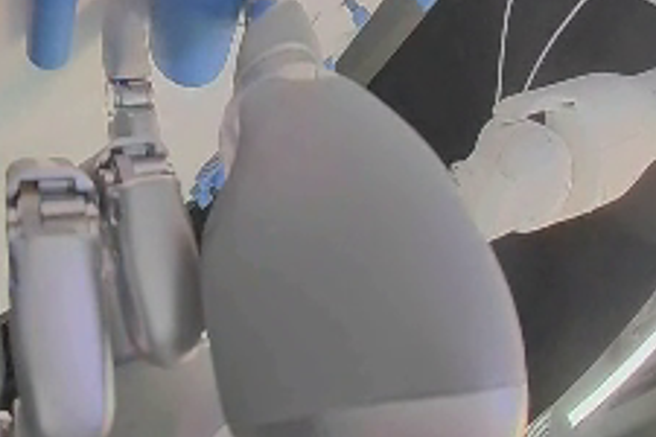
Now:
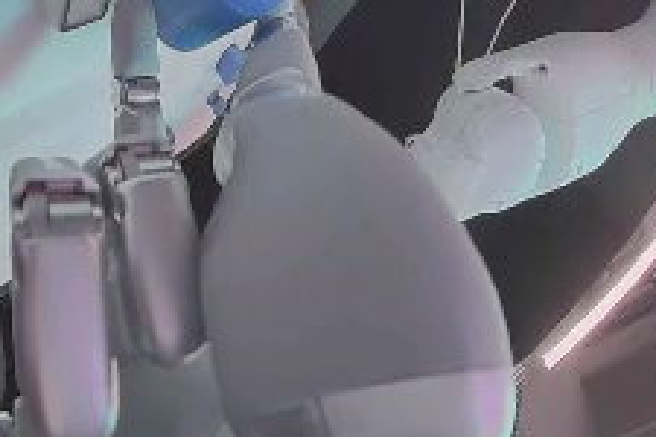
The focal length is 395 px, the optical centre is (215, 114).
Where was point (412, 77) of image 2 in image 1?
[452, 118]
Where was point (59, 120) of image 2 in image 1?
[183, 105]
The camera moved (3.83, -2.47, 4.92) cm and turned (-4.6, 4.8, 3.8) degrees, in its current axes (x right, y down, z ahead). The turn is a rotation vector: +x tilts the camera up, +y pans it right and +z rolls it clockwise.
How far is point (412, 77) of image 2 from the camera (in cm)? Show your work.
Same point in image 1: (452, 118)
Lens distortion: too large to triangulate
Estimated depth ≈ 70.6 cm
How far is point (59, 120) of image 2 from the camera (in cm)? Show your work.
Same point in image 1: (183, 105)
Lens distortion: too large to triangulate
Estimated depth ≈ 19.3 cm
